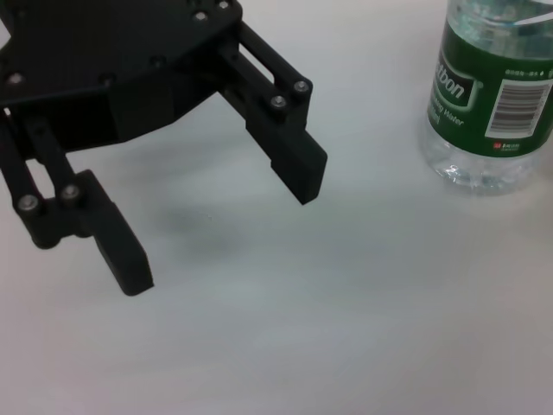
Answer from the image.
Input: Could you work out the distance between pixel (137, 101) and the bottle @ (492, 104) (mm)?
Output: Around 151mm.
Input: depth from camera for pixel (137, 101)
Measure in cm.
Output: The depth is 15.7cm.
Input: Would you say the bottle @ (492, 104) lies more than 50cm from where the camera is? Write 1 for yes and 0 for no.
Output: 0
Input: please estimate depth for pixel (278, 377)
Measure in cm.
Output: Somewhere near 21.5cm.
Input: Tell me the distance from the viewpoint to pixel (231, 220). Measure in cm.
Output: Depth: 27.0cm.
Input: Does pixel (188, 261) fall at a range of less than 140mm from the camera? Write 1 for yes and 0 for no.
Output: 0
